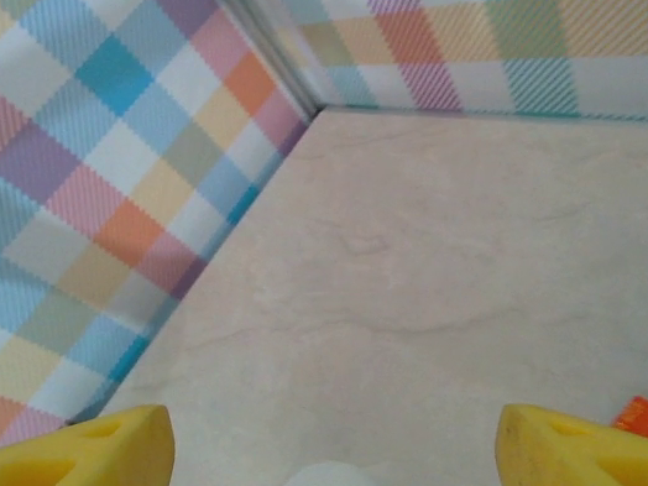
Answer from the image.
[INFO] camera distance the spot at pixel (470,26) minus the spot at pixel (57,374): -15.0 cm
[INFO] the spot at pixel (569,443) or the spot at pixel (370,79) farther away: the spot at pixel (370,79)
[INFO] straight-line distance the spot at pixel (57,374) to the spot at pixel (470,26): 80.0 cm
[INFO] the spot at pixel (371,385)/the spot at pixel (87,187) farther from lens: the spot at pixel (87,187)
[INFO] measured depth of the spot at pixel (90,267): 77.2 cm
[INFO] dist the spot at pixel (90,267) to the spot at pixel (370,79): 55.4 cm
